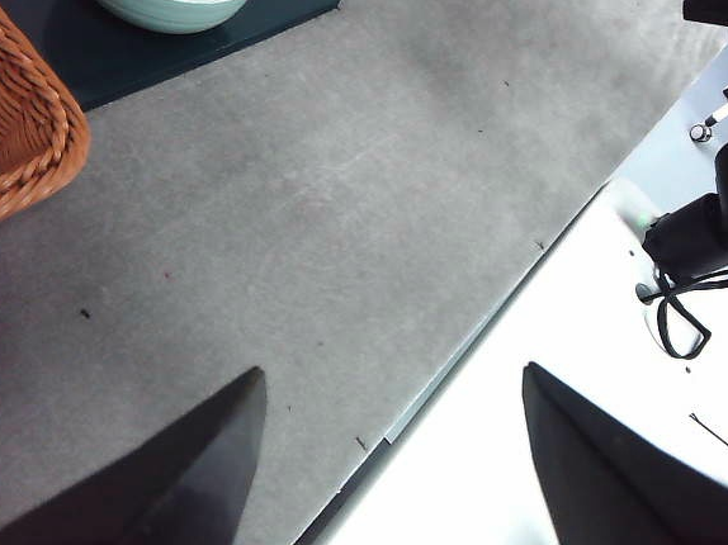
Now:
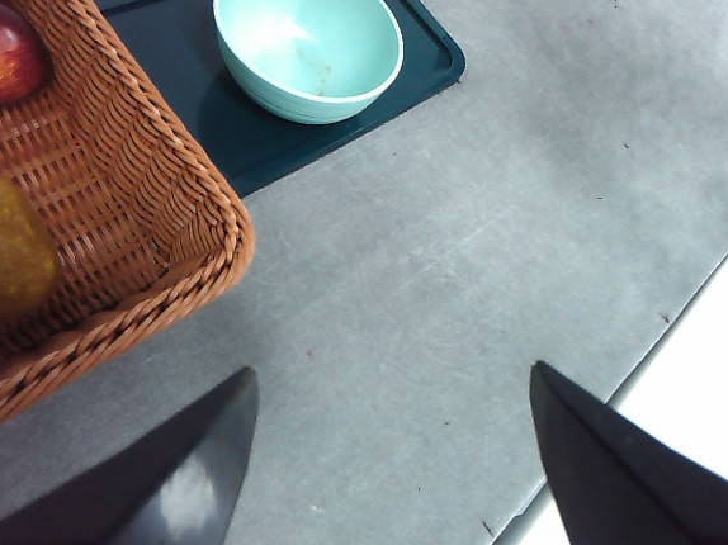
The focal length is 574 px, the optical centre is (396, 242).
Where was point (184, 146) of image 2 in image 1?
[5, 35]
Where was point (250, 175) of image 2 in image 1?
[97, 86]
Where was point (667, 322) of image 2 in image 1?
[542, 249]
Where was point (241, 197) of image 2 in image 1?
[87, 109]
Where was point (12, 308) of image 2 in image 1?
out of view
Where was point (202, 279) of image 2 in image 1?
[23, 177]
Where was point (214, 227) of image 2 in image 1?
[42, 126]
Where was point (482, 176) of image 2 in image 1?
[362, 104]
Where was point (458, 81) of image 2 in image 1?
[337, 7]
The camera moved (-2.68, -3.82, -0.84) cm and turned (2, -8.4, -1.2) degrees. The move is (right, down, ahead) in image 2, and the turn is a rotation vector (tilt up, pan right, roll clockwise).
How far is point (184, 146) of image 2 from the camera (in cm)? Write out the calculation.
Same point in image 1: (5, 35)
Lens distortion: small
With the camera's turn undone = (5, 35) rotated by (-2, 8.4, 1.2) degrees = (125, 66)
Disparity in y = 66 - 146 = -80 px
Pixels from centre = 66 - 242 = -176 px
Depth = (focal length * move down - pixels from centre * move ahead) / disparity = (574 * (-3.82) - (-176) * (-0.84)) / (-80) = (-2192.68 - 147.84) / (-80) = -2340.52 / (-80) = 29.3 cm
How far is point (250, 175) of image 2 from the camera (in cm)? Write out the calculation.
Same point in image 1: (97, 86)
Lens distortion: small
With the camera's turn undone = (97, 86) rotated by (-2, 8.4, 1.2) degrees = (202, 111)
Disparity in y = 111 - 175 = -64 px
Pixels from centre = 111 - 242 = -131 px
Depth = (focal length * move down - pixels from centre * move ahead) / disparity = (574 * (-3.82) - (-131) * (-0.84)) / (-64) = (-2192.68 - 110.04) / (-64) = -2302.72 / (-64) = 36.0 cm
